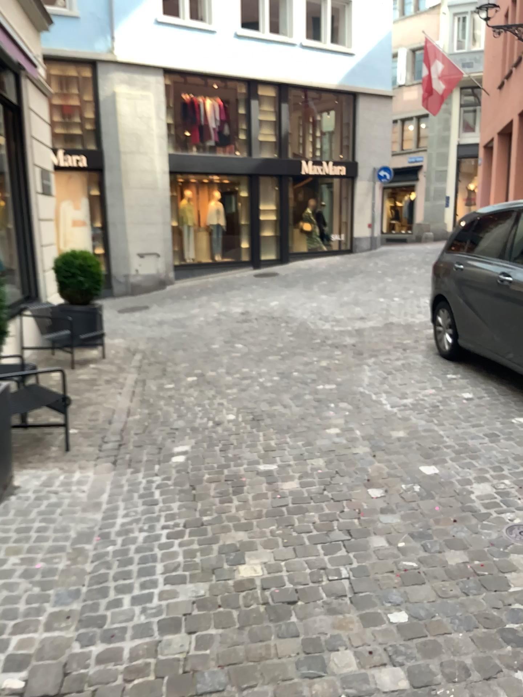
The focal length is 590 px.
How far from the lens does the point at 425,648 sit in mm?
1995

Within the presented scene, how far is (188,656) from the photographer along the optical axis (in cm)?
204

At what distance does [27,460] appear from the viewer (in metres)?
3.94

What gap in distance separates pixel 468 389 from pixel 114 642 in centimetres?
355

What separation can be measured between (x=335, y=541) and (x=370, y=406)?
6.68ft

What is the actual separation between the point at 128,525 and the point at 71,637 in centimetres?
82

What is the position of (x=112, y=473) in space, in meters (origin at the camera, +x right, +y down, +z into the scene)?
(-0.93, 0.83, 3.68)

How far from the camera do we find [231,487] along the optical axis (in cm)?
336

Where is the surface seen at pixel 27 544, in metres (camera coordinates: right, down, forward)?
(-1.13, 0.99, 2.85)

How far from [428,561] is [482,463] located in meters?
1.13

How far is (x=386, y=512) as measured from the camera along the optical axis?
292 centimetres

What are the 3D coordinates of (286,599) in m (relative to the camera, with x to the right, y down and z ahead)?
(0.10, 1.01, 2.29)

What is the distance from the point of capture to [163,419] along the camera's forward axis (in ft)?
15.3

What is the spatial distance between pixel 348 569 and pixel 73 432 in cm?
272

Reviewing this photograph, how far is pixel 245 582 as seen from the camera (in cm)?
242

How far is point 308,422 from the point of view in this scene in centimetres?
436

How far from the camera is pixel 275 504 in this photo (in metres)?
3.11
